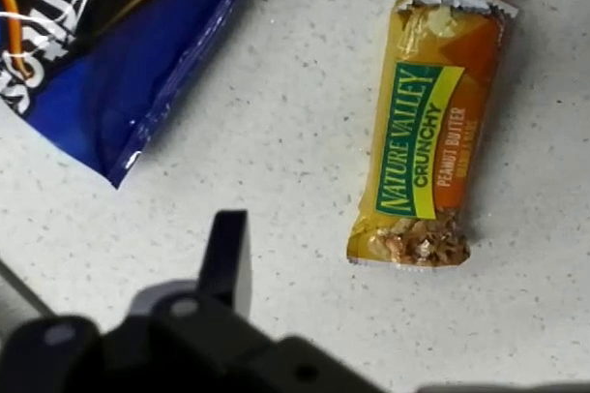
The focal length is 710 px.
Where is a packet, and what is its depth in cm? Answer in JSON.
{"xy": [449, 32], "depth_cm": 25.1}
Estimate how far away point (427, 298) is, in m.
0.344
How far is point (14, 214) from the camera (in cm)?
31.9
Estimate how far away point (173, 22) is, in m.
0.253
